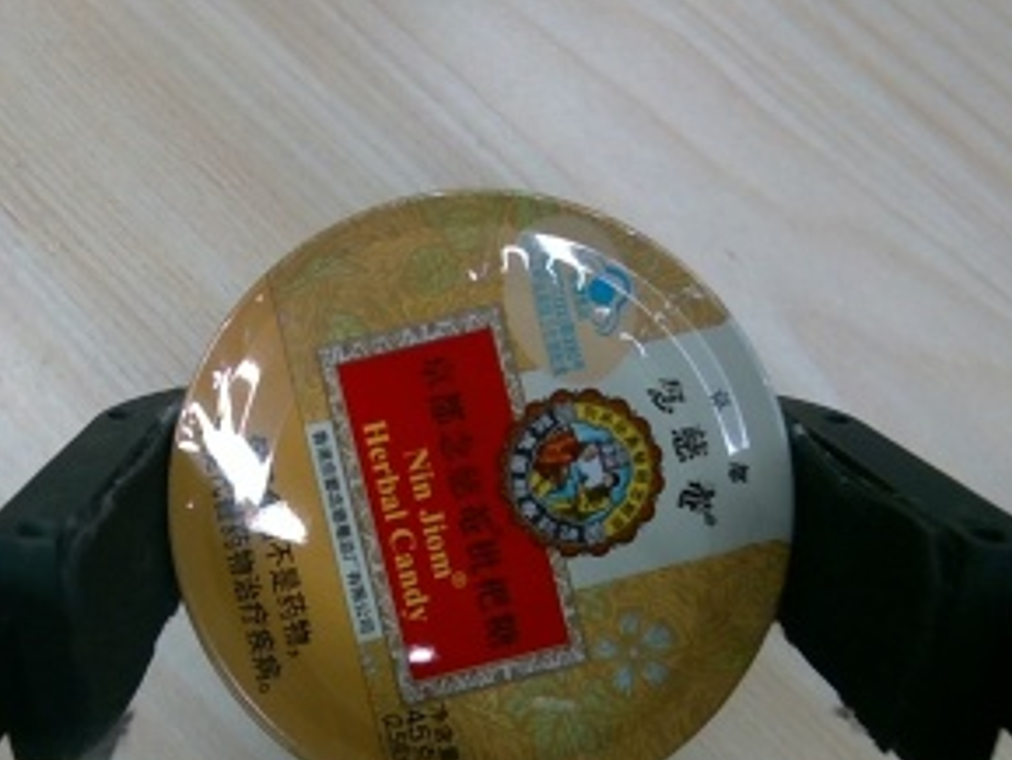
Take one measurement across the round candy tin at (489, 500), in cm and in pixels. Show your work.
True size ≈ 6.0 cm
Edge pixels: (173, 500), (789, 500)
Apparent size = 789 − 173 = 616 px
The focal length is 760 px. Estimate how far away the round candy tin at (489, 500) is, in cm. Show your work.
Depth = focal length × true size ÷ apparent size = 760 × 6.0 ÷ 616 = 7.4 cm
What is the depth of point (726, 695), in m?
0.073
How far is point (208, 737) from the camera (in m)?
0.142
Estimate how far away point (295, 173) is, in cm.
15.3
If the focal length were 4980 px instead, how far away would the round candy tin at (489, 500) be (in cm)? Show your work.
Depth = focal length × true size ÷ apparent size = 4980 × 6.0 ÷ 616 = 48.5 cm
